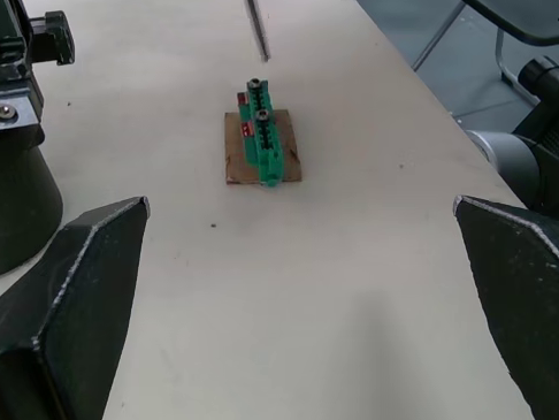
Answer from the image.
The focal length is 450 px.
What's the distance from my viewpoint to the small green block at pixel (261, 144)?
A) 606 millimeters
B) 311 millimeters
C) 160 millimeters
Answer: C)
Could you figure out which of the spot at pixel (538, 218) and the spot at pixel (60, 22) is farther away?
A) the spot at pixel (60, 22)
B) the spot at pixel (538, 218)
Answer: A)
Which lies at the greater depth: the spot at pixel (130, 304) or the spot at pixel (405, 201)?
A) the spot at pixel (130, 304)
B) the spot at pixel (405, 201)
Answer: B)
whether the spot at pixel (68, 390) is farther from the viewer than the spot at pixel (378, 61)
A) Yes
B) No
Answer: B)
The spot at pixel (538, 296) — depth?
A) 225 millimeters
B) 72 millimeters
C) 154 millimeters
D) 106 millimeters
Answer: B)
How much is the distance from the small green block at pixel (261, 144) to the spot at pixel (538, 218)?
A) 167 millimeters
B) 281 millimeters
C) 99 millimeters
Answer: C)
Give an estimate of the distance between the spot at pixel (405, 201) and the spot at pixel (538, 296).
A) 58 millimeters
B) 39 millimeters
C) 89 millimeters
D) 26 millimeters
Answer: C)
